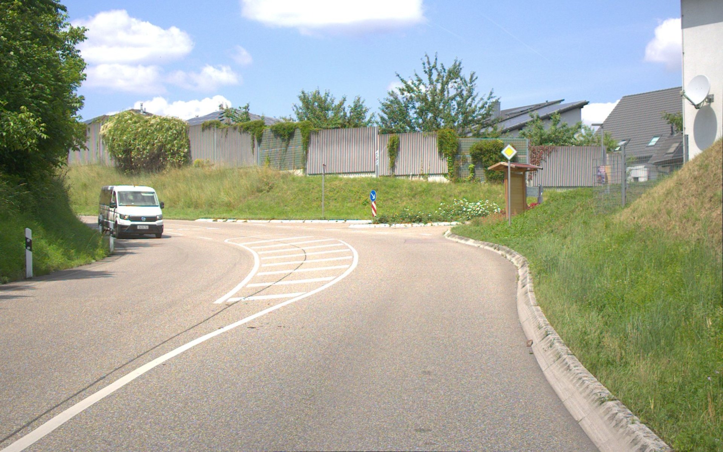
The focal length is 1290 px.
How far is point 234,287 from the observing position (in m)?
23.0

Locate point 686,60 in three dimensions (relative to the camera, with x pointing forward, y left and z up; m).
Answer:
(33.56, -8.51, 4.15)

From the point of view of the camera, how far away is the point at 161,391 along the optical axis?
1037 cm

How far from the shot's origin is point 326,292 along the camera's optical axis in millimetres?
22052

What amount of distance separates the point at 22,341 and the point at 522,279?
13.7 m

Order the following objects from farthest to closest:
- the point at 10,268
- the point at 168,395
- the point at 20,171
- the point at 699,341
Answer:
the point at 20,171
the point at 10,268
the point at 699,341
the point at 168,395

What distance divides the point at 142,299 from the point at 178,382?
29.7 feet

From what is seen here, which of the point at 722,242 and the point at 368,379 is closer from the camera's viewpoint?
the point at 368,379

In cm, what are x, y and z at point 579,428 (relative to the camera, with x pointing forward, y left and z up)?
(899, -154, -143)

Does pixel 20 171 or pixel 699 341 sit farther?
pixel 20 171

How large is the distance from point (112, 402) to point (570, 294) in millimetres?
9052

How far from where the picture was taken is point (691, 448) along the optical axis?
23.3 feet

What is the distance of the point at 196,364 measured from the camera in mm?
12147

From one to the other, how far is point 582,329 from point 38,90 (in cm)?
2576

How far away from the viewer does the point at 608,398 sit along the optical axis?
9.28m

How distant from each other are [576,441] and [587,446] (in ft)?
0.26

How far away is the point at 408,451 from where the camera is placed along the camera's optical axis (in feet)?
26.5

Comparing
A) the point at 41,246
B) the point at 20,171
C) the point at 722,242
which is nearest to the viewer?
the point at 722,242

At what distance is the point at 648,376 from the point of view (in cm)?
982

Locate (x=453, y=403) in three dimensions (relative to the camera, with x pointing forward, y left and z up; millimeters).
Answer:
(9957, -725, -1395)

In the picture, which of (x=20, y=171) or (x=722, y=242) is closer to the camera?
(x=722, y=242)

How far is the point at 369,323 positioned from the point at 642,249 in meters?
5.27

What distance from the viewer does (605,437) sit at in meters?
8.50
